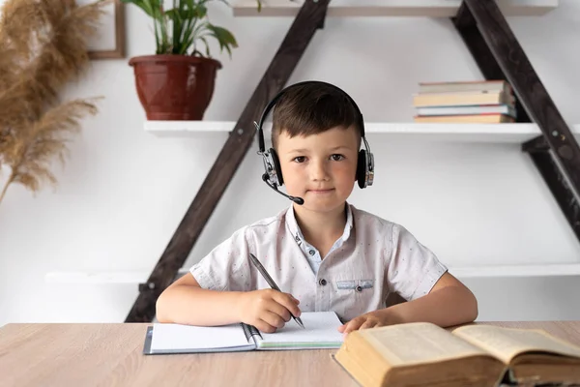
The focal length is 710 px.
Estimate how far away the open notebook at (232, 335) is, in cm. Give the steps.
Opposite edges: (146, 338), (339, 329)
Actual span: about 29.0 cm
Span in pixels = sqrt((339 - 146)^2 + (338 - 329)^2) = 193 px
Distance = focal length * actual span / span in pixels = 710 * 29.0 / 193 = 106.7 cm
